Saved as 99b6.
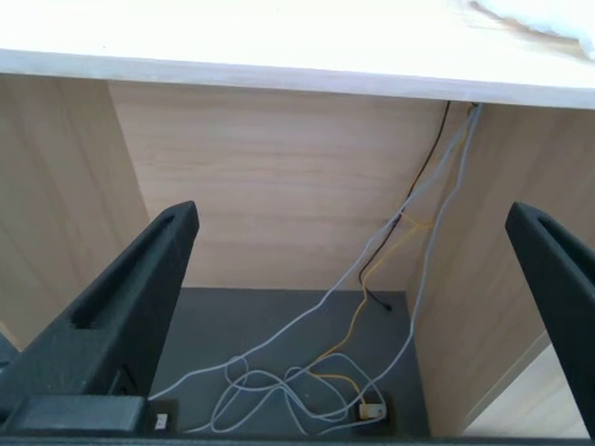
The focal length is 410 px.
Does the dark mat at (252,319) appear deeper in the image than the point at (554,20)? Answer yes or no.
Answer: yes
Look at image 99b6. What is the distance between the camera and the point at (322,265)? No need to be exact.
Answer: 123 centimetres
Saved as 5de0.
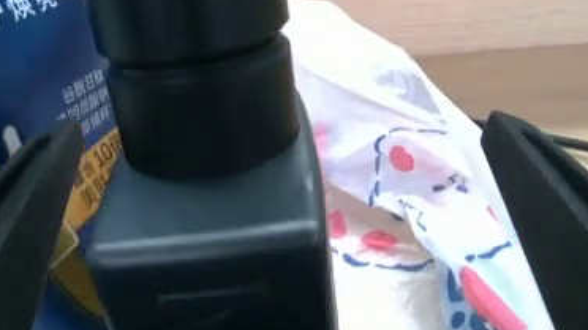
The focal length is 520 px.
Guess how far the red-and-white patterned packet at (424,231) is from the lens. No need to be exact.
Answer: 19 centimetres
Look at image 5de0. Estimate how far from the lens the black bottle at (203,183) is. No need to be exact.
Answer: 8 centimetres
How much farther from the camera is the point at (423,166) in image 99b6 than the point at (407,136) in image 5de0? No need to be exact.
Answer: 75 centimetres
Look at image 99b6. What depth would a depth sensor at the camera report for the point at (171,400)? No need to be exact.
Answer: 110 centimetres
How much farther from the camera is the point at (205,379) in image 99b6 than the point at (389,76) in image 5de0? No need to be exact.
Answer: 91 centimetres
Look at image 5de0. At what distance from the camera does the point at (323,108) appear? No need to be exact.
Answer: 23 centimetres
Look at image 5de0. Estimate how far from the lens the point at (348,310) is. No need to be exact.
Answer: 20 centimetres
